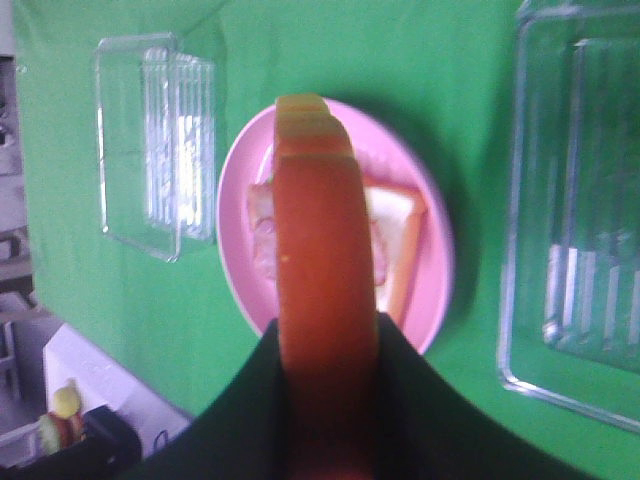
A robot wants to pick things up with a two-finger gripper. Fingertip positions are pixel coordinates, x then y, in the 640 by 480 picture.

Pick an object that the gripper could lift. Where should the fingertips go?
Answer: [[115, 37], [124, 77]]

